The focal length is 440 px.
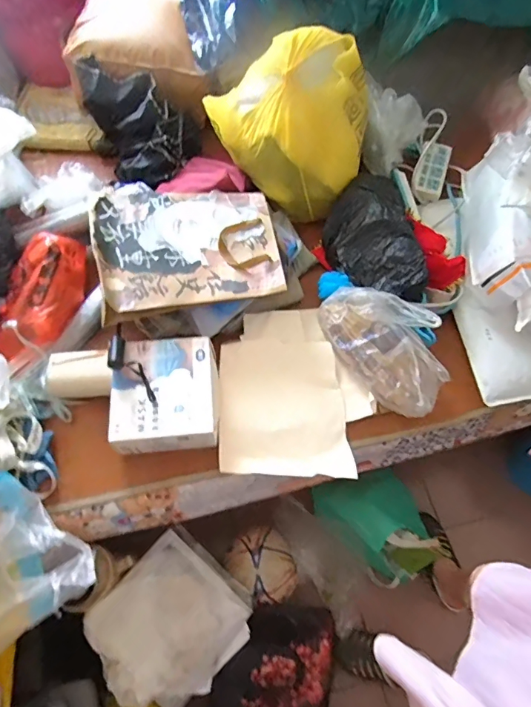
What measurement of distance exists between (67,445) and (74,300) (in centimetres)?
33.3

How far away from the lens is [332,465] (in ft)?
2.974

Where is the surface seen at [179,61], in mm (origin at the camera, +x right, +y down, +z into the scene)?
(-243, -821, 1241)

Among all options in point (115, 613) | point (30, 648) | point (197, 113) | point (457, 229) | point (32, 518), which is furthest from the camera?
point (197, 113)

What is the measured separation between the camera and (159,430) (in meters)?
0.823

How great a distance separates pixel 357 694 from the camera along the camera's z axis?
1130 mm

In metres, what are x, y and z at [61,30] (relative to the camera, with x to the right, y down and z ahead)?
(-0.662, -1.046, 1.432)

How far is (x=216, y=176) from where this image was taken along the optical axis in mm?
1160

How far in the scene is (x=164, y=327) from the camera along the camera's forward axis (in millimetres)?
992

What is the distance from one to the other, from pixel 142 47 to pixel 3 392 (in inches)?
42.49

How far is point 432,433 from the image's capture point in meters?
1.000

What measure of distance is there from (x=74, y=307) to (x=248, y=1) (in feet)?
3.176

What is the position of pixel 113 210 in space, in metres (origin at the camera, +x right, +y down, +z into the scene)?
(-0.343, -0.322, 0.997)

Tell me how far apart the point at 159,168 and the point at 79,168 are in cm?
21.0

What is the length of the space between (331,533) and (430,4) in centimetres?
152.0

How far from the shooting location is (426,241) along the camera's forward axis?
3.482 ft

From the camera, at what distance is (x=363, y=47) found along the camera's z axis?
143.2 cm

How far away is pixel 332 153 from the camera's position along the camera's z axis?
43.00 inches

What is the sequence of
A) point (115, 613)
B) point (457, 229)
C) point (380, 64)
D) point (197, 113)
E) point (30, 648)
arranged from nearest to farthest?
point (30, 648), point (115, 613), point (457, 229), point (197, 113), point (380, 64)

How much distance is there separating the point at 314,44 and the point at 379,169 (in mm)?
363

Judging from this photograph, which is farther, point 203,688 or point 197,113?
point 197,113

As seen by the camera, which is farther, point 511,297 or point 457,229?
point 457,229
